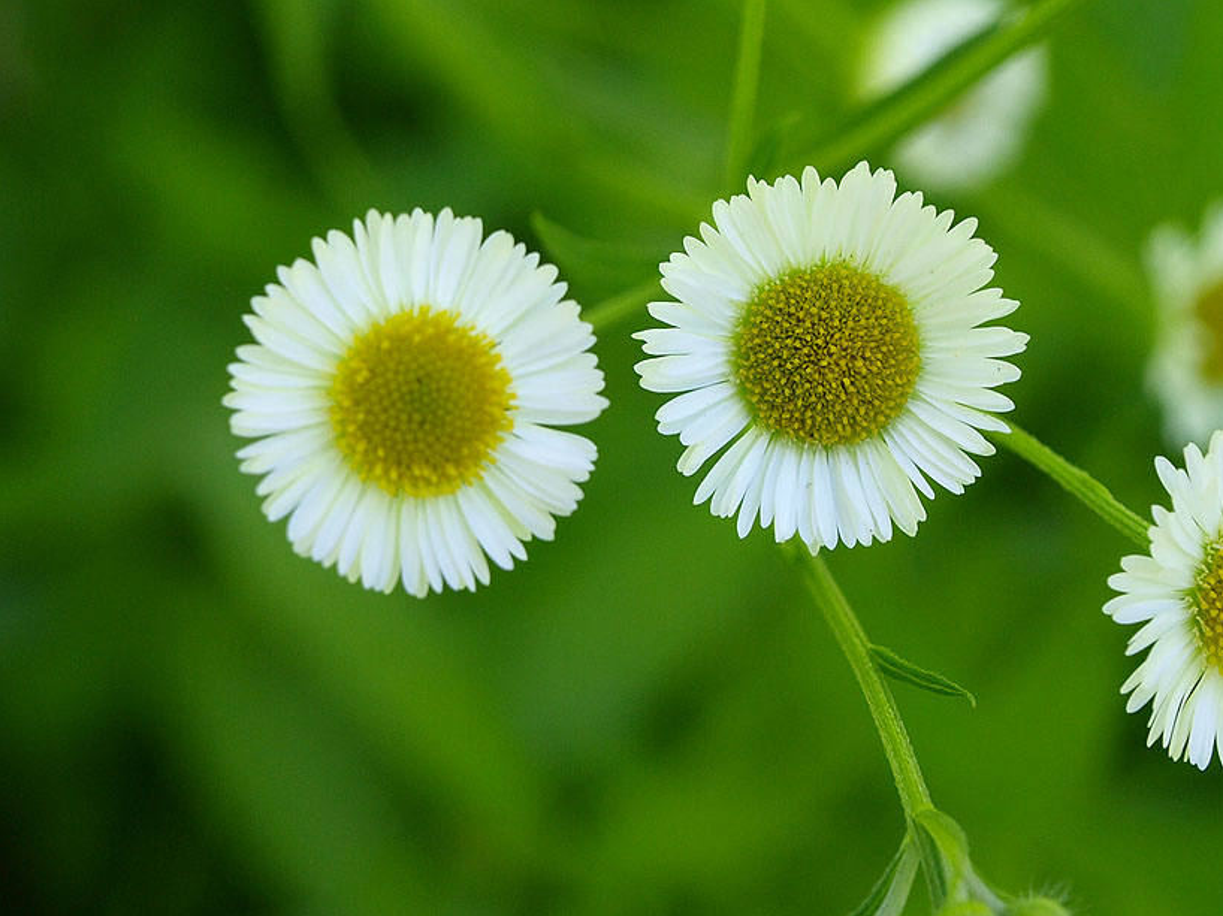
Input: With the gripper opened to 2.9 centimeters, will the white daisy flower near [832, 354] fit between the fingers? True or false?
Output: True.
Input: depth from camera for the white daisy flower near [832, 354]
(Unit: cm) No need to be exact.
Output: 12 centimeters.
